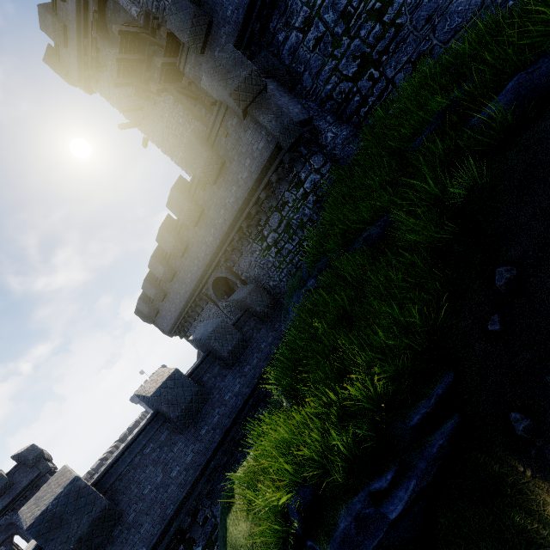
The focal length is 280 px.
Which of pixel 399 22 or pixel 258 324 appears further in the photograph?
pixel 258 324

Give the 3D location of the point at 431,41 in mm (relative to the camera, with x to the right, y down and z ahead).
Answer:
(5289, -7868, 9273)

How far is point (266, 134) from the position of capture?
33.8 ft

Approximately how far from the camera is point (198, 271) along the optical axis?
1703 centimetres

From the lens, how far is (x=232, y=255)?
15.5 m

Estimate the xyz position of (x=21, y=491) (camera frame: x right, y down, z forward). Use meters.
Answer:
(-24.12, 20.53, 26.12)

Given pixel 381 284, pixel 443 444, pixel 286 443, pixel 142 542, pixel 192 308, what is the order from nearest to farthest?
pixel 443 444 → pixel 286 443 → pixel 381 284 → pixel 142 542 → pixel 192 308

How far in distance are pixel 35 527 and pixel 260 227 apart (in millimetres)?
12140

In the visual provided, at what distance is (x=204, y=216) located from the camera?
14156 mm

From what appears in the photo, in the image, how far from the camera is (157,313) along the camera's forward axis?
74.4ft

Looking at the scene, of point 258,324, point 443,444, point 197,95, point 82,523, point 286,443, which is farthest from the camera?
point 197,95

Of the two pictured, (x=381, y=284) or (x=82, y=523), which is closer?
(x=381, y=284)

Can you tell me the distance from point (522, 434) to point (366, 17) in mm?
12741

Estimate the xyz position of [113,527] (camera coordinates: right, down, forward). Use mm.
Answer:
(-4607, 7212, 7863)

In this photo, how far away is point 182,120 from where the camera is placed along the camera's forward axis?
58.0 ft

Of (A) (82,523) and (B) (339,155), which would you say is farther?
(B) (339,155)

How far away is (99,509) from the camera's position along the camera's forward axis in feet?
25.3

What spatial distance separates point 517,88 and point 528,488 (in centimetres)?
636

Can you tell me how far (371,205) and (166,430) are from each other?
33.4 feet

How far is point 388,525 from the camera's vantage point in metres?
3.93

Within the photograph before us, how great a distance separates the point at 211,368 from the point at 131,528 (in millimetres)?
5308

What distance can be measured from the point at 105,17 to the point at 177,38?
329 inches

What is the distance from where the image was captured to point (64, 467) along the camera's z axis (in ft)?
28.1
